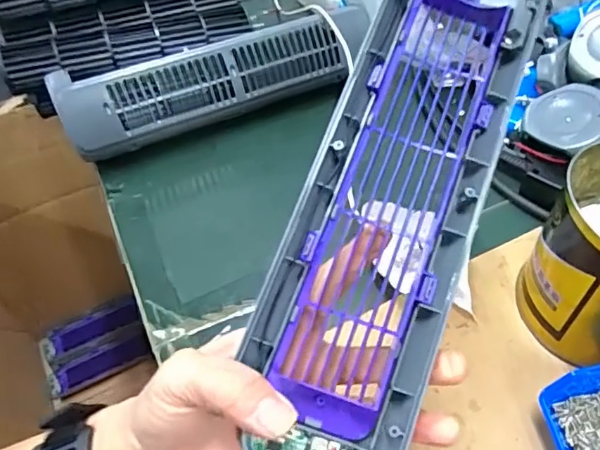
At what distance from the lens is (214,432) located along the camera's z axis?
254 mm

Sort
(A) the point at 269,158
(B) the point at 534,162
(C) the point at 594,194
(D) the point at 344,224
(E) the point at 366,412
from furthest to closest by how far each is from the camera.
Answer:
(A) the point at 269,158 → (B) the point at 534,162 → (C) the point at 594,194 → (D) the point at 344,224 → (E) the point at 366,412

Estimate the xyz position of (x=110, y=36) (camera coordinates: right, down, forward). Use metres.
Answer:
(-0.167, -0.169, 0.530)

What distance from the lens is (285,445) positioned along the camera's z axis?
0.254 metres

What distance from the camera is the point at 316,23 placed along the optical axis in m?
0.544

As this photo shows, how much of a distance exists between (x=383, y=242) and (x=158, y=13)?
397 millimetres

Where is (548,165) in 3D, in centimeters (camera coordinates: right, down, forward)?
(22.5, -5.4, 47.5)

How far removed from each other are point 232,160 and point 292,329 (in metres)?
0.308

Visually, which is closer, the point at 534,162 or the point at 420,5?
the point at 420,5

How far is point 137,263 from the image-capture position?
471 mm

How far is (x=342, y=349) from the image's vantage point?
26.9 cm

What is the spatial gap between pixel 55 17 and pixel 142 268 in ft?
0.847

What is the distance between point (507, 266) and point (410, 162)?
0.206 metres

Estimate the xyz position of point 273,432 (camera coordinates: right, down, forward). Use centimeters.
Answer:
(-0.9, 8.2, 21.8)

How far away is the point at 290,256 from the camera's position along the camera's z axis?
0.859 ft

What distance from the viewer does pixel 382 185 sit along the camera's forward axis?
11.34 inches

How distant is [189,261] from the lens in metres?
0.476

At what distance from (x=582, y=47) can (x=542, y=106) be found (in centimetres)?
7.1

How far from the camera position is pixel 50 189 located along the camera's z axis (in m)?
0.998

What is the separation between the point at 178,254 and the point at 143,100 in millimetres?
144

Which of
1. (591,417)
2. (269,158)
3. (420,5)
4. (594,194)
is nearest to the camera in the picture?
(420,5)

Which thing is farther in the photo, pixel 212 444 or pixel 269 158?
pixel 269 158

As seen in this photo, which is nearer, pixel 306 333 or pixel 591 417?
pixel 306 333
